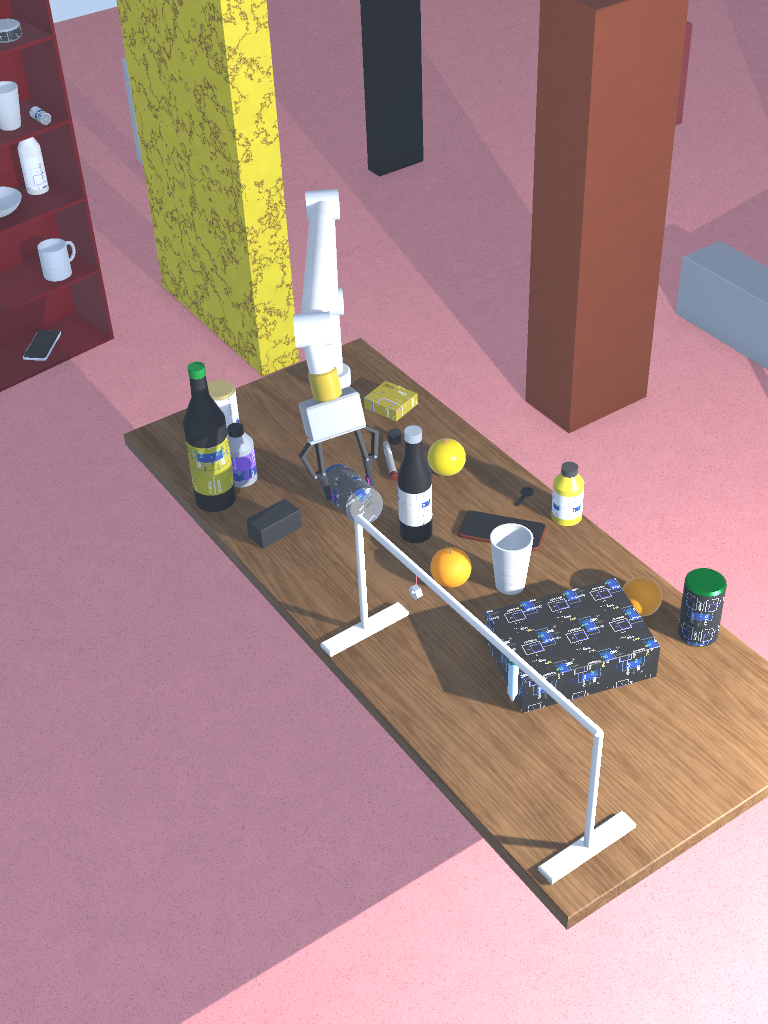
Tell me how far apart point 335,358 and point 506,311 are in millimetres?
1629

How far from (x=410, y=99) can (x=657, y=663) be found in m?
3.252

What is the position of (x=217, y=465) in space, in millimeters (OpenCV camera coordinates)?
(-302, -84, 2514)

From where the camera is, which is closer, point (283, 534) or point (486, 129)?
point (283, 534)

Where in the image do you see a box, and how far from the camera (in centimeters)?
(575, 642), 219.5 centimeters

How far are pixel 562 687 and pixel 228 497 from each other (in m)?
0.759

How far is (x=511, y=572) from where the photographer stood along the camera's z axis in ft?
7.683

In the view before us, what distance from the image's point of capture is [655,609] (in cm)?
230.6

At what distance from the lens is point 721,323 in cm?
413.2

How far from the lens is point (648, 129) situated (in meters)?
3.382

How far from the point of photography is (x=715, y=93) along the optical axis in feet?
18.036

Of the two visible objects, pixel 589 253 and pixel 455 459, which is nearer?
pixel 455 459

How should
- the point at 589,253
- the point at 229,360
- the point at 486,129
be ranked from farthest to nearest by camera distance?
the point at 486,129, the point at 229,360, the point at 589,253

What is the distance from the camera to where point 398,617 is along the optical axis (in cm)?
233.9

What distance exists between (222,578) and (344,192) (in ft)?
6.652

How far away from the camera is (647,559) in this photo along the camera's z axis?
135.87 inches

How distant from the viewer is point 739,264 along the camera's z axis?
410.8 cm

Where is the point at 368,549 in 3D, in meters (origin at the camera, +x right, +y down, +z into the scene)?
(-0.028, 0.067, 2.485)

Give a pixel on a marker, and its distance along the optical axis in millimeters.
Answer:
(389, 459), 2659 millimeters
